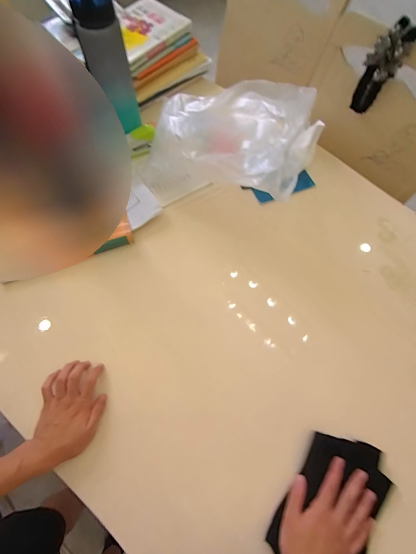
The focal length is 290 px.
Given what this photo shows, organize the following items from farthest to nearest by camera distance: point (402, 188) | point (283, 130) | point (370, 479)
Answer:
point (402, 188) → point (283, 130) → point (370, 479)

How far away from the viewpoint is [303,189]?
65.3 centimetres

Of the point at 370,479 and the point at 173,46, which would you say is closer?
the point at 370,479

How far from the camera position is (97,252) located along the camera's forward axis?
577 mm

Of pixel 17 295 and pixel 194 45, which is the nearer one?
pixel 17 295

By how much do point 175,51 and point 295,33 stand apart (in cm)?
32.6

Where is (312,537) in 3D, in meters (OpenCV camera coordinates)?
(0.138, 0.345, 0.377)

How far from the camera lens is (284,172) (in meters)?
0.64

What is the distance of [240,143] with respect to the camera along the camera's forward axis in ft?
1.84

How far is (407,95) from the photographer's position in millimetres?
592

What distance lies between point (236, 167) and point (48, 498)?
0.97 metres

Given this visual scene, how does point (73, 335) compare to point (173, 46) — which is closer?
point (73, 335)

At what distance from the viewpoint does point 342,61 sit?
635mm

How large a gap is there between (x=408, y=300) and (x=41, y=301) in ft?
2.40

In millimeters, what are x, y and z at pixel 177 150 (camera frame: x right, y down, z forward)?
(-58, -244, 548)

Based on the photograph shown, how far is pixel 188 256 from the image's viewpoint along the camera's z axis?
24.18 inches

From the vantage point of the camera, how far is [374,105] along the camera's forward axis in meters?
0.63

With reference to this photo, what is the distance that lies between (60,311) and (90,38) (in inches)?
19.79

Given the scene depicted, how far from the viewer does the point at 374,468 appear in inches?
16.90

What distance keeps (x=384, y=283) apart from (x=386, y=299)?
32 millimetres

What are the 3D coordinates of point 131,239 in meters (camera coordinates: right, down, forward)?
(-0.156, -0.076, 0.583)

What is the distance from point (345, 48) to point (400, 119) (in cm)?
19.4

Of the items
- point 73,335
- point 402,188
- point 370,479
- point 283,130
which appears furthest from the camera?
point 402,188
